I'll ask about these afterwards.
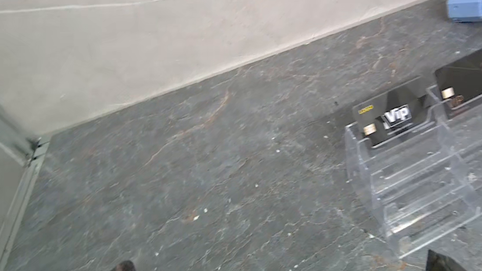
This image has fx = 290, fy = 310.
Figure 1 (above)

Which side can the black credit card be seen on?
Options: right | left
right
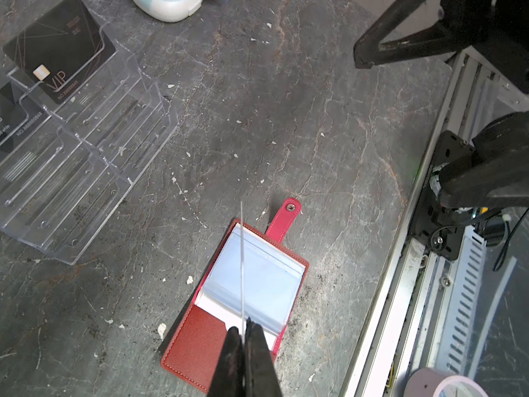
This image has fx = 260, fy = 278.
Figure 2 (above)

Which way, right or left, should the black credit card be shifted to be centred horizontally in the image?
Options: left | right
right
